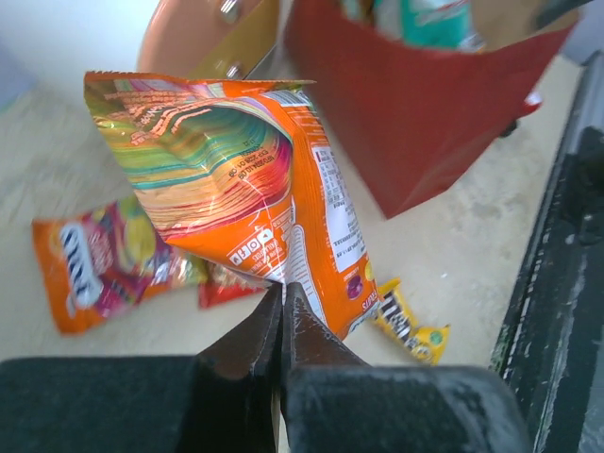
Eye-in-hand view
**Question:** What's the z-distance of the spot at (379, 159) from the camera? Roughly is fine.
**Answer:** 0.41 m

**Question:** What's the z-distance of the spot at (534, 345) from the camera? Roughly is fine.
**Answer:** 0.48 m

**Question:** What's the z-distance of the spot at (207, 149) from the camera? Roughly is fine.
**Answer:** 0.13 m

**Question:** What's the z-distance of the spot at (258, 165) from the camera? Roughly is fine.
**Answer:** 0.14 m

